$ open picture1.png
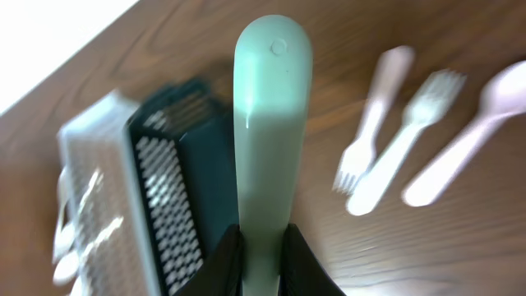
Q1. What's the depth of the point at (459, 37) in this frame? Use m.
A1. Approx. 0.258 m.

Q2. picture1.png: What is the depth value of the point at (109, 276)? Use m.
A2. Approx. 0.348 m.

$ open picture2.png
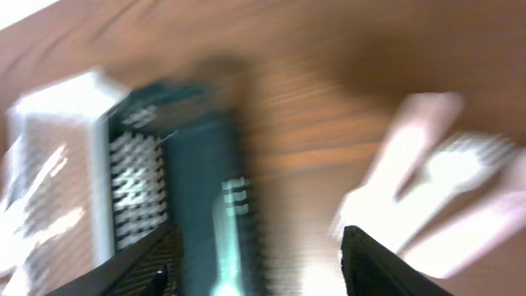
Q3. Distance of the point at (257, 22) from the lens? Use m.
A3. Approx. 0.313 m.

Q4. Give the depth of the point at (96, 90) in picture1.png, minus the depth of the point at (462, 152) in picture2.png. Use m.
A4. 0.251 m.

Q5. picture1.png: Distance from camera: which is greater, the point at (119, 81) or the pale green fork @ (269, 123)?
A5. The point at (119, 81).

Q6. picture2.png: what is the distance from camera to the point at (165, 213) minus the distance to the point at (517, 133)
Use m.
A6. Approx. 0.082 m.

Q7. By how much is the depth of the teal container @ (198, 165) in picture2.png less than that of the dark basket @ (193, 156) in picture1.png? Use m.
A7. 0.060 m.

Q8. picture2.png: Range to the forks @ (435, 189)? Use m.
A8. Approx. 0.239 m.

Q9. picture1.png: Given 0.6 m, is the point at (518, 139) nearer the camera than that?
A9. Yes.

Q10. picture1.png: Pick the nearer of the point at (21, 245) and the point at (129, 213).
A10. The point at (129, 213).

